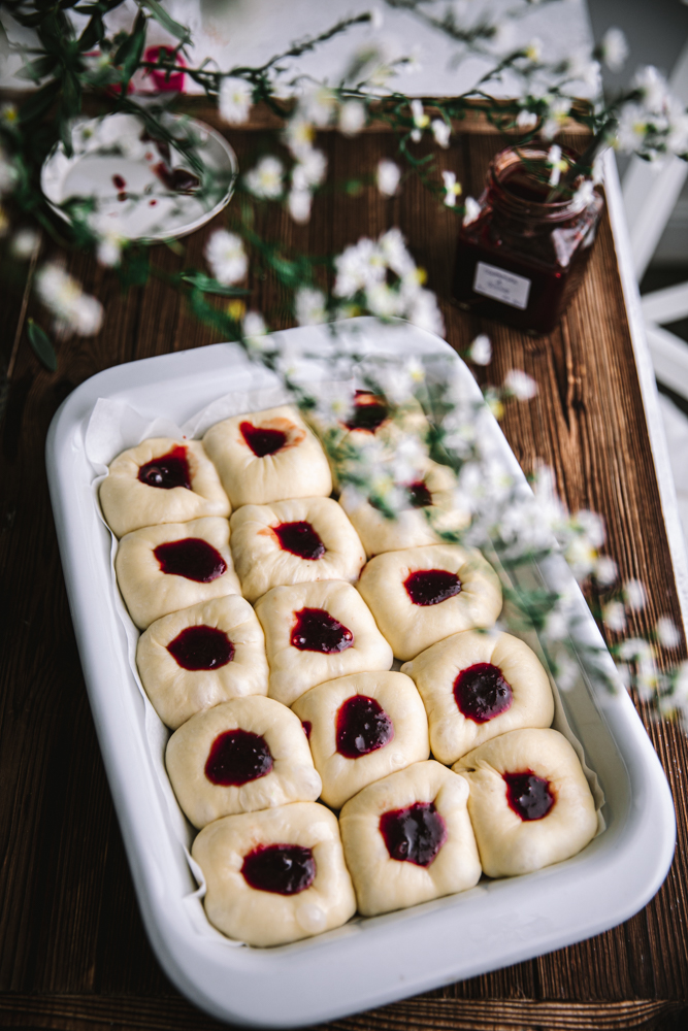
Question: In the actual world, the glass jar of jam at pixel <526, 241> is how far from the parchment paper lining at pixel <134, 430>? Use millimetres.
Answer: 238 mm.

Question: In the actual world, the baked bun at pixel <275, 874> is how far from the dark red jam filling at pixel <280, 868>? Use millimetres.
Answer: 3 mm.

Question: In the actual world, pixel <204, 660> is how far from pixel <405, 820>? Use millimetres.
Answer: 117 mm.

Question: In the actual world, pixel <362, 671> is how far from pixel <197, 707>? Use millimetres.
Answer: 78 mm.

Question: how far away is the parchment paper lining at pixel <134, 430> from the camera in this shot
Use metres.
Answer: 0.569 m.

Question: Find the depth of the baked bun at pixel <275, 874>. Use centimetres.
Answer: 45.4 cm.

